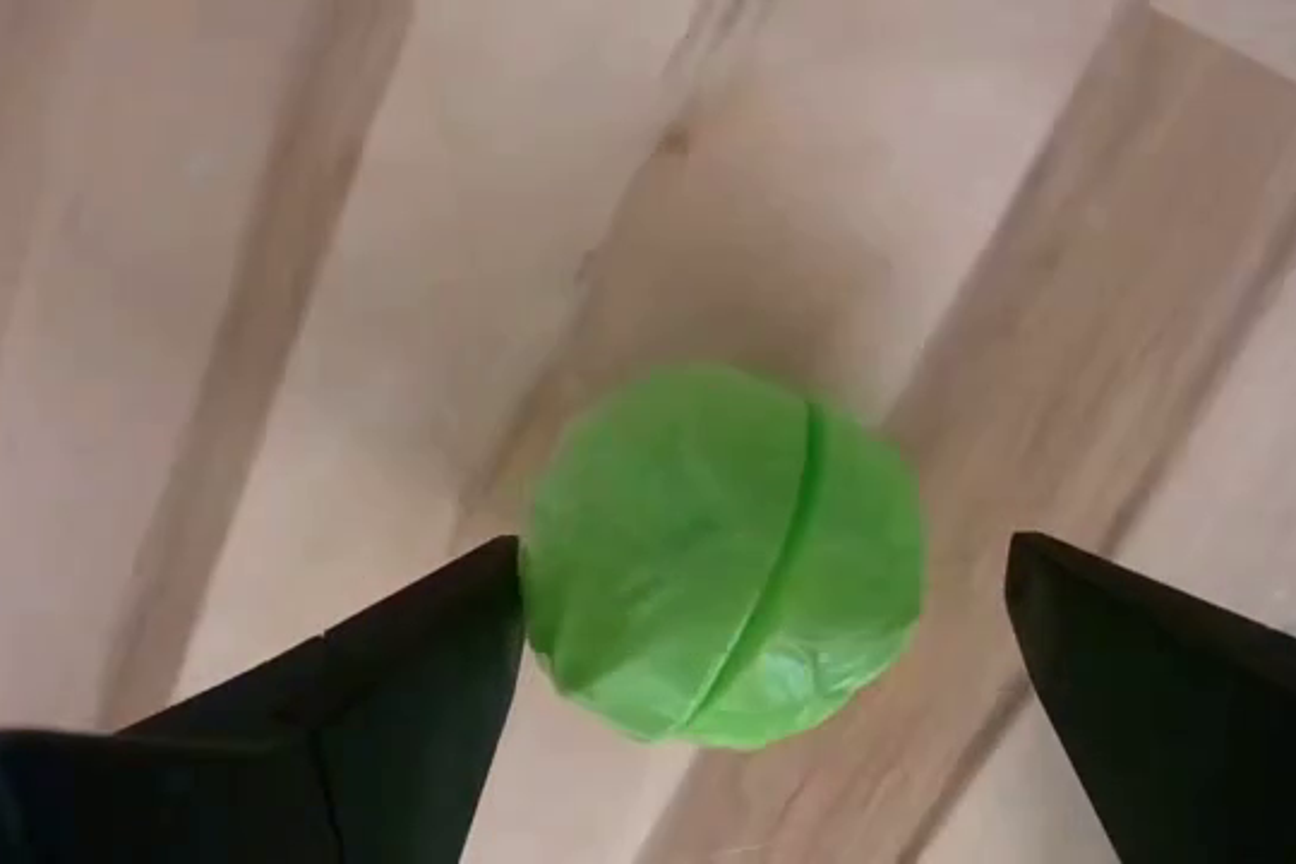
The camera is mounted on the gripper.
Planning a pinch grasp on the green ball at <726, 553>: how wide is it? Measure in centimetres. Close to 5.2 cm.
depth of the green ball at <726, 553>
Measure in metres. That's 0.091 m.
